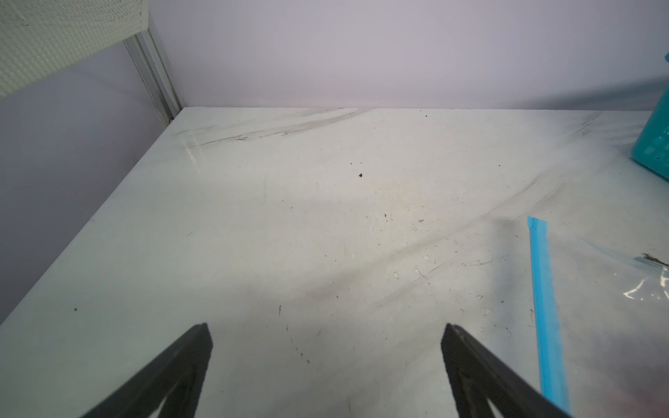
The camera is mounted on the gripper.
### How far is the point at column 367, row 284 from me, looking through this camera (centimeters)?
Estimated at 19.1 centimeters.

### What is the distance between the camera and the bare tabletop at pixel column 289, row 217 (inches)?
It's about 9.3 inches away.

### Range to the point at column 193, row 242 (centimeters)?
About 21.7 centimeters from the camera.

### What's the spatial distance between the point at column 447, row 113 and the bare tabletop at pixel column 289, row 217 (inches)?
Just about 12.1 inches.

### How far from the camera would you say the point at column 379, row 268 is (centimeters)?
The camera is 20.0 centimeters from the point at column 379, row 268.

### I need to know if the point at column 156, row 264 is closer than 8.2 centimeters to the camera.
no

